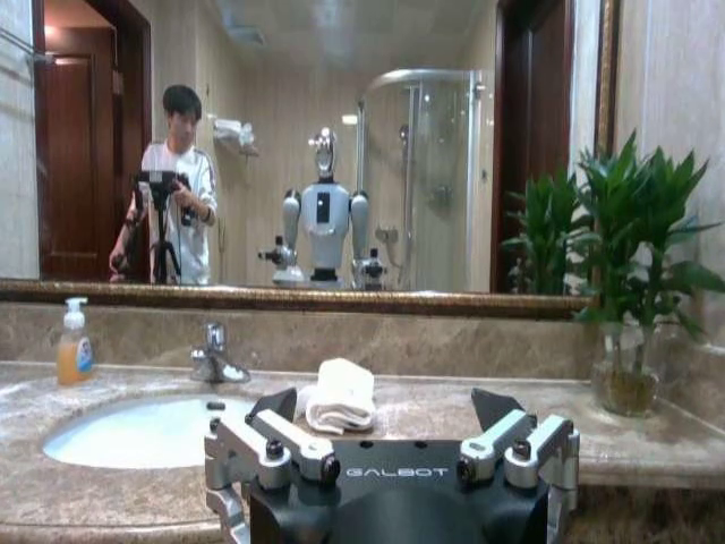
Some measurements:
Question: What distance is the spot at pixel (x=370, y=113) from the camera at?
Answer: 3.43m

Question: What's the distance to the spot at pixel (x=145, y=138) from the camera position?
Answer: 2.35m

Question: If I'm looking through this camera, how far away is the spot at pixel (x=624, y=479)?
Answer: 0.65m

